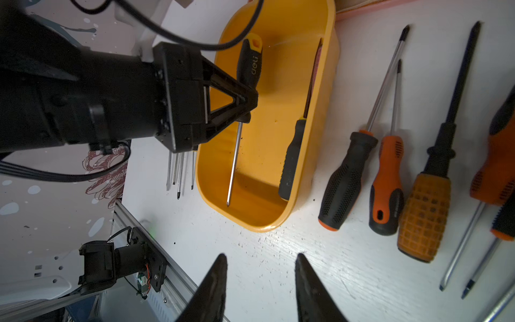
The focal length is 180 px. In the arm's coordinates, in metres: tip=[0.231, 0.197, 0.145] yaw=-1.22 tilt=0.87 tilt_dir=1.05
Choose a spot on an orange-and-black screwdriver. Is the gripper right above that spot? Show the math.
Orange-and-black screwdriver: at (387, 196)
Going straight down, the gripper lands at: (325, 229)
Error right in the image ≈ 0.054 m
Error up in the image ≈ 0.031 m
Image right, in the arm's axes = (cos(yaw), sin(yaw)) = (cos(-1.22), sin(-1.22)) = (0.344, -0.939)
Image up, in the arm's axes = (-sin(yaw), cos(yaw)) = (0.939, 0.344)
Move = error right × image right + error up × image up = 0.054 × (0.344, -0.939) + 0.031 × (0.939, 0.344) = (0.048, -0.040) m
New position = tip + move = (0.231, 0.197) + (0.048, -0.040) = (0.279, 0.157) m
Distance to move = √(0.048² + (-0.040)²) = 0.062 m
Lined up (within 0.02 m)? 0.062 ≥ 0.02, so no
